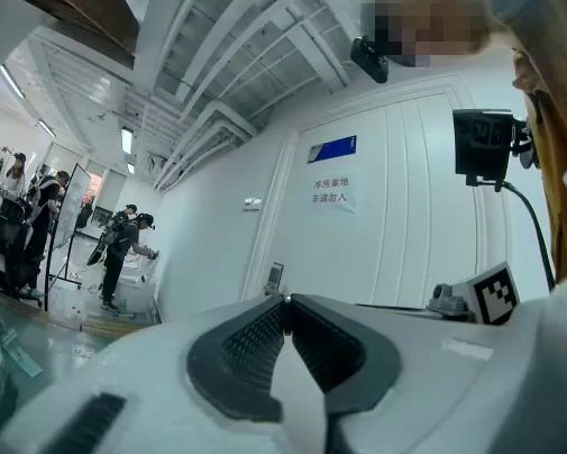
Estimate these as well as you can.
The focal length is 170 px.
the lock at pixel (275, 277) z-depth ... 852 mm
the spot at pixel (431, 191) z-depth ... 492 mm
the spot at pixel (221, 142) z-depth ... 1775 mm
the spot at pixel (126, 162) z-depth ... 2914 mm
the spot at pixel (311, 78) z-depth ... 935 mm
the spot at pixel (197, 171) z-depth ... 2566 mm
